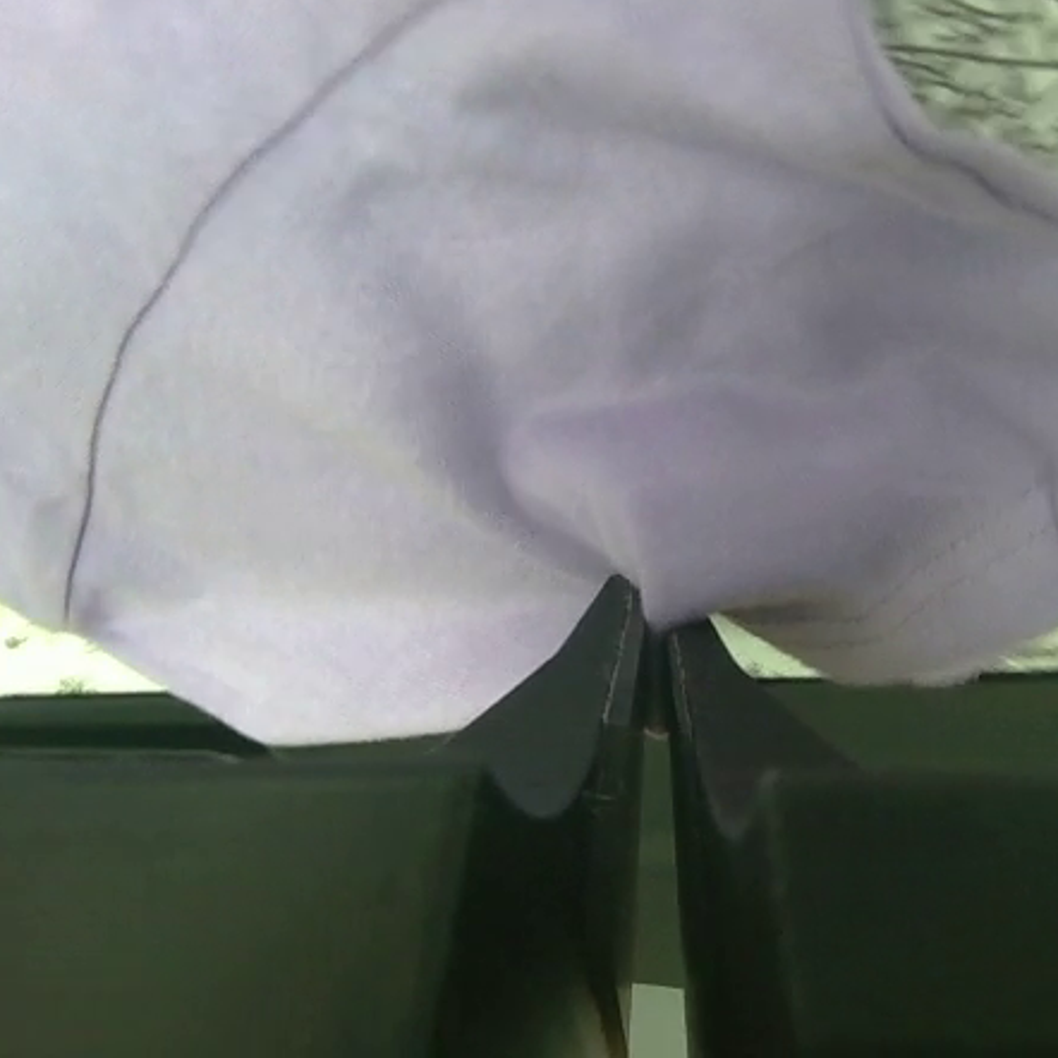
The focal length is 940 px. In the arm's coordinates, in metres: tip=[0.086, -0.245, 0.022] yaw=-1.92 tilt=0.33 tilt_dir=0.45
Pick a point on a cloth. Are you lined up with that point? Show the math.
Cloth: at (398, 278)
Spot straight below the gripper: (662, 572)
Error right in the picture ≈ -0.041 m
Error up in the picture ≈ 0.047 m
Picture right, in the arm's axes = (cos(yaw), sin(yaw)) = (cos(-1.92), sin(-1.92)) = (-0.342, -0.940)
Picture up, in the arm's axes = (-sin(yaw), cos(yaw)) = (0.940, -0.342)
Move = error right · picture right + error up · picture up = -0.041 · (-0.342, -0.940) + 0.047 · (0.940, -0.342) = (0.058, 0.022) m
Goal = tip + move = (0.086, -0.245) + (0.058, 0.022) = (0.144, -0.223) m
Distance to move = √(0.058² + 0.022²) = 0.062 m
Lined up (within 0.02 m)? 0.062 ≥ 0.02, so no
